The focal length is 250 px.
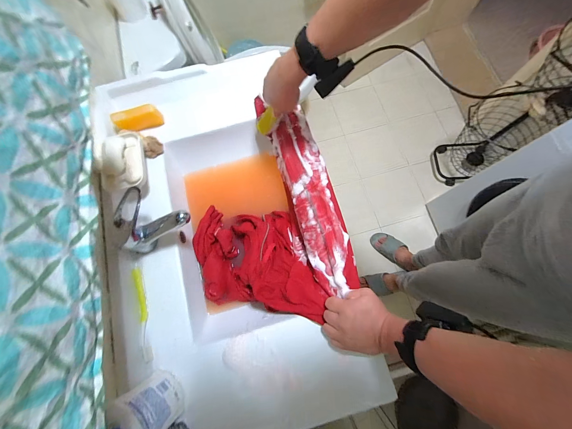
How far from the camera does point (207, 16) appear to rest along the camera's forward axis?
122.4 centimetres

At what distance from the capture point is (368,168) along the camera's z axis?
4.868 ft

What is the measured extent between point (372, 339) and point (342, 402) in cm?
12.8

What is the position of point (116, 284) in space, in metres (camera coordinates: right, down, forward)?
(-0.334, 0.138, 0.485)

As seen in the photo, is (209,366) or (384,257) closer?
(209,366)

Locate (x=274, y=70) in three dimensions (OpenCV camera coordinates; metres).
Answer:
(-0.021, -0.270, 0.461)

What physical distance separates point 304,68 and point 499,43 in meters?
1.98

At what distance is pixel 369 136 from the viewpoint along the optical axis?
1.52 meters

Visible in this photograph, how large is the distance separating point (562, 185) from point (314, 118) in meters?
1.23

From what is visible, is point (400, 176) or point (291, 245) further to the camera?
point (400, 176)

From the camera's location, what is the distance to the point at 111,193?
19.81 inches

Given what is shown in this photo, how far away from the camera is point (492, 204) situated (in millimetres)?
637

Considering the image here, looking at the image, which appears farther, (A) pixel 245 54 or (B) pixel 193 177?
(A) pixel 245 54

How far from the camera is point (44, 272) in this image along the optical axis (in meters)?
0.19

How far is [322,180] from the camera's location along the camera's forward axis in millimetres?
538

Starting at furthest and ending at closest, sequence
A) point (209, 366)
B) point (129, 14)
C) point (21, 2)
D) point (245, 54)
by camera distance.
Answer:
point (245, 54)
point (129, 14)
point (209, 366)
point (21, 2)

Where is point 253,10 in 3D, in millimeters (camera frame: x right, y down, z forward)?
(-167, -1056, 1274)

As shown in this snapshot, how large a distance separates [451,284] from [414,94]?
1.27 meters

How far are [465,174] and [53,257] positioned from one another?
1.70 metres

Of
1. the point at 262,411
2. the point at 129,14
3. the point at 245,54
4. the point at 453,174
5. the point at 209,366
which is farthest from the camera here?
the point at 453,174

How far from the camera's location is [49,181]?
215 mm

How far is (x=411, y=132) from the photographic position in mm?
1513

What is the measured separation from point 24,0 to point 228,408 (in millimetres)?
594
